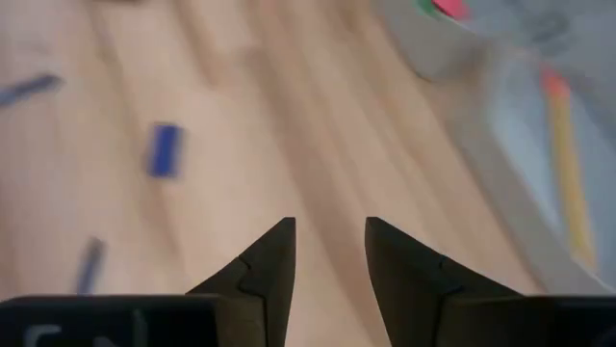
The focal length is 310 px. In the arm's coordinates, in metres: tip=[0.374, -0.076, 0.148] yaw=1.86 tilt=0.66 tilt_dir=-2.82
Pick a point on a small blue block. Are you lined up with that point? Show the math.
Small blue block: pixel (167, 133)
Going straight down, the gripper lands at: (322, 253)
Offset right in the image ≈ -0.139 m
Offset up in the image ≈ 0.105 m
Image right, in the arm's axes = (cos(yaw), sin(yaw)) = (cos(1.86), sin(1.86)) = (-0.285, 0.958)
Image up, in the arm's axes = (-sin(yaw), cos(yaw)) = (-0.958, -0.285)
Move = offset right * image right + offset up * image up = -0.139 * (-0.285, 0.958) + 0.105 * (-0.958, -0.285) = (-0.061, -0.163) m
New position = tip + move = (0.374, -0.076) + (-0.061, -0.163) = (0.313, -0.239) m
Length of the move = sqrt((-0.061)^2 + (-0.163)^2) = 0.174 m
Lined up (within 0.02 m)? 0.174 >= 0.02, so no
